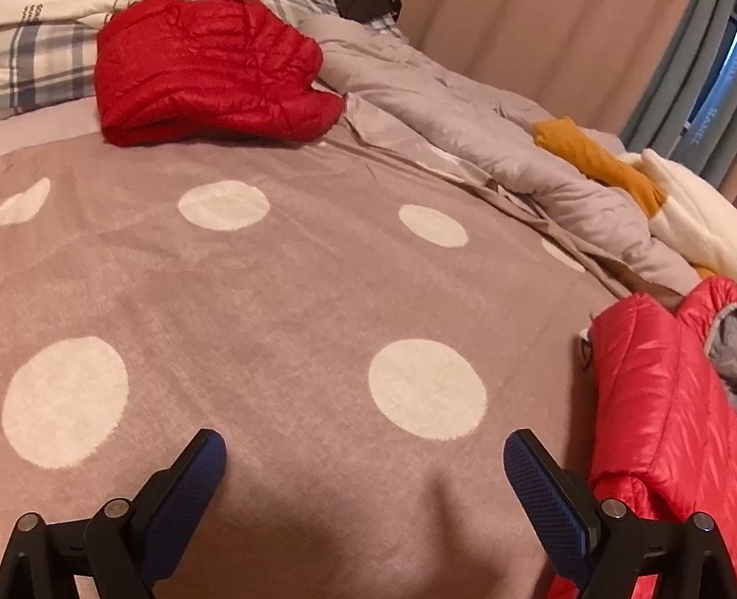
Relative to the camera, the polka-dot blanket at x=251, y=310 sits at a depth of 17.7 centimetres.
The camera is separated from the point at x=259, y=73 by 34.2 centimetres.
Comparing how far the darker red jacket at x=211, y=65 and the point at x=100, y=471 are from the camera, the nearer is the point at x=100, y=471.
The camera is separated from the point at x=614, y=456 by 13.0 centimetres.
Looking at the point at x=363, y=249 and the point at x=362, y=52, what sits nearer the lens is the point at x=363, y=249.
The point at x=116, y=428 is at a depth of 11.0 centimetres.
